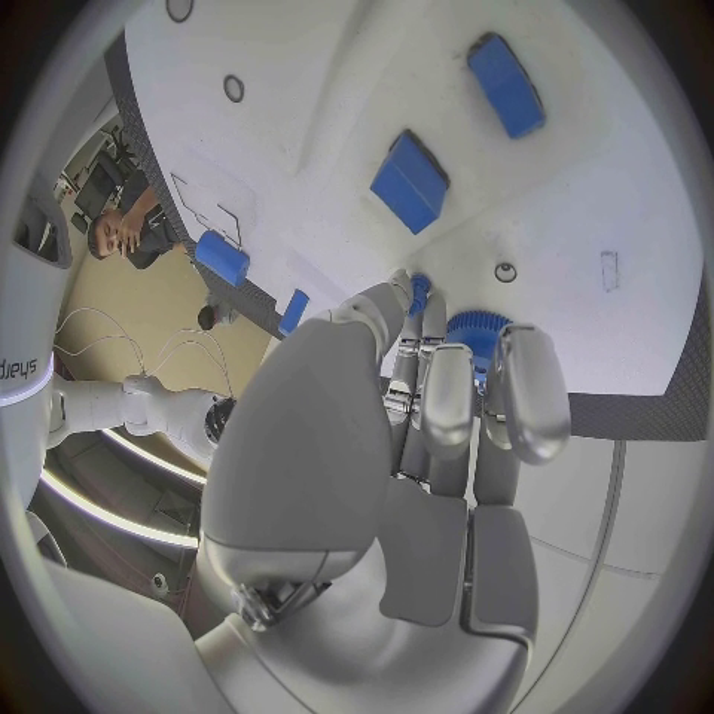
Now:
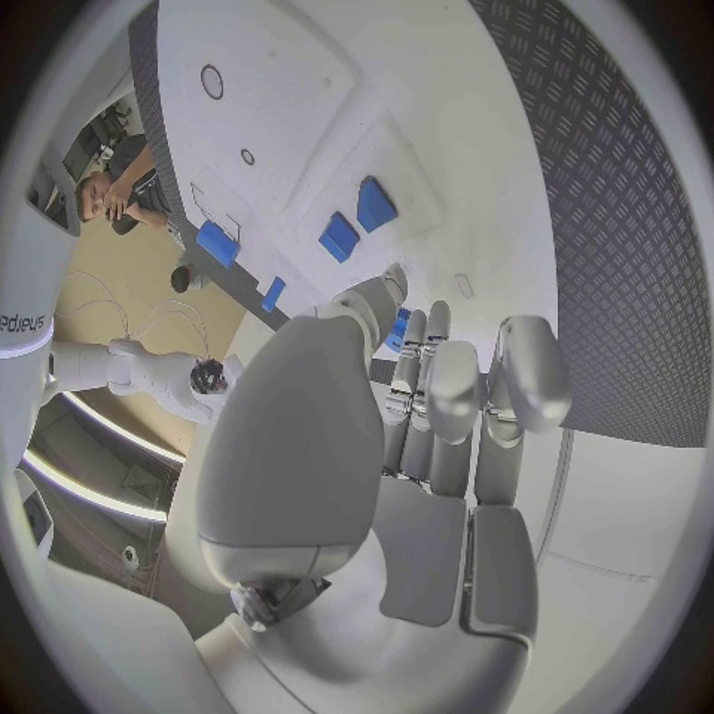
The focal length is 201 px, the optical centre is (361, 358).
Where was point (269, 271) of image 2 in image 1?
[288, 283]
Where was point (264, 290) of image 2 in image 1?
[282, 309]
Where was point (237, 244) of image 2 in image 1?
[243, 254]
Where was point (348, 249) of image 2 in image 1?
[434, 201]
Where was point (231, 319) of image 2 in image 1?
[257, 344]
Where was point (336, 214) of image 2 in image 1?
[402, 140]
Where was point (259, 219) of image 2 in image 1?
[263, 204]
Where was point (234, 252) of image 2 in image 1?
[242, 265]
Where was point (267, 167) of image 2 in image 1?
[263, 94]
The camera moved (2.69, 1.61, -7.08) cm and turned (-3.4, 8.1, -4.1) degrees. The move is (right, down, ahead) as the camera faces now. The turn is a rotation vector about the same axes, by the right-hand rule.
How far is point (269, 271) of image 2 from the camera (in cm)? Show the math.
In image 1: (288, 283)
Lens distortion: too large to triangulate
Depth ≈ 24.0 cm
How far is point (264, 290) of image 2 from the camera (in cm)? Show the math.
In image 1: (282, 309)
Lens distortion: too large to triangulate
Depth ≈ 31.3 cm
